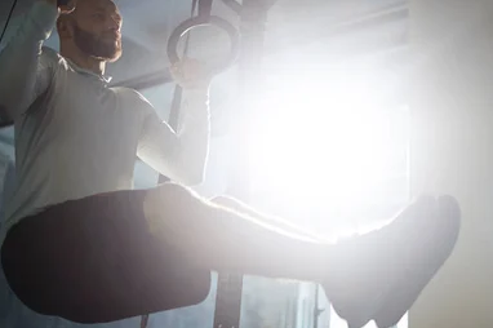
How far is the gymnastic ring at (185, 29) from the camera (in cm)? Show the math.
Endpoints: (166, 45), (239, 45)
True span: about 22.5 cm
Apparent span = 239 - 166 = 73 px
Focal length: about 640 px
Depth = focal length * true span / apparent span = 640 * 22.5 / 73 = 197.3 cm
